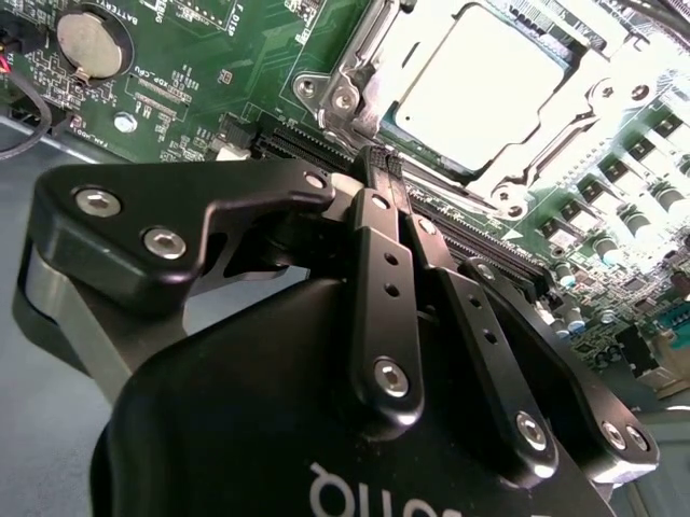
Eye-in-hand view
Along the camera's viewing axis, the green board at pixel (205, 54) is 140 millimetres out.
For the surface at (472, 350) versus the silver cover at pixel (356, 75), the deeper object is the silver cover at pixel (356, 75).
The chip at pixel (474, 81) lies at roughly 132 millimetres from the camera.
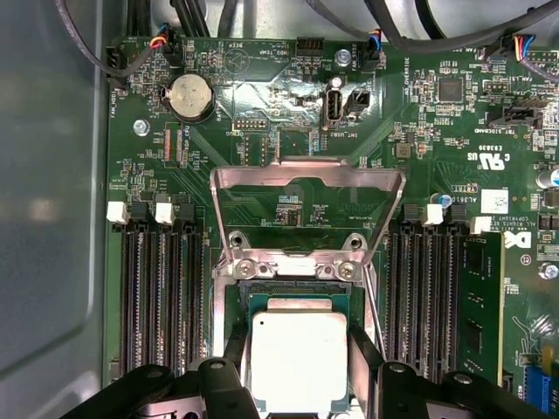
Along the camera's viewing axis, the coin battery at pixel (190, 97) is 157 millimetres out.
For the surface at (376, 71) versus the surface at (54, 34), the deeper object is the surface at (376, 71).
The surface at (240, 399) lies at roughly 86 millimetres from the camera.
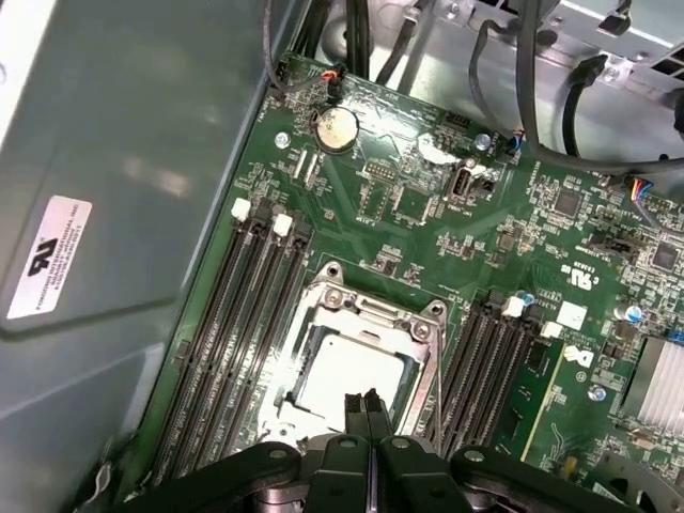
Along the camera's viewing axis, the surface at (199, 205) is 186 millimetres out.
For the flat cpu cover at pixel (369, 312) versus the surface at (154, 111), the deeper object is the flat cpu cover at pixel (369, 312).
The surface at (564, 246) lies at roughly 214 millimetres from the camera.
